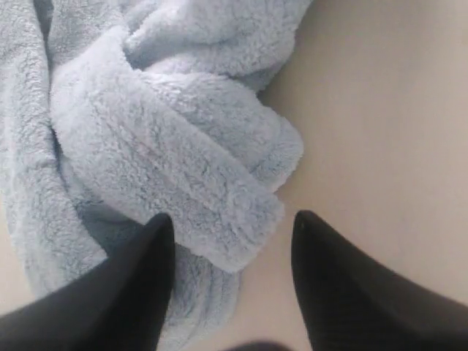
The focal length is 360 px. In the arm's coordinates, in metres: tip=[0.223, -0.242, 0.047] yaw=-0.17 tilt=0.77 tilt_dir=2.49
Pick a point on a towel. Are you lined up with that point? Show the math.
Towel: pixel (183, 146)
Spot straight below the gripper: (330, 223)
Offset right in the image ≈ -0.035 m
Offset up in the image ≈ 0.037 m
Image right, in the arm's axes = (cos(yaw), sin(yaw)) = (cos(-0.17), sin(-0.17)) = (0.986, -0.169)
Image up, in the arm's axes = (-sin(yaw), cos(yaw)) = (0.169, 0.986)
Move = offset right * image right + offset up * image up = -0.035 * (0.986, -0.169) + 0.037 * (0.169, 0.986) = (-0.028, 0.042) m
Goal = tip + move = (0.223, -0.242) + (-0.028, 0.042) = (0.195, -0.200) m
Length of the move = sqrt((-0.028)^2 + 0.042^2) = 0.050 m
Lined up (within 0.02 m)? 0.050 >= 0.02, so no
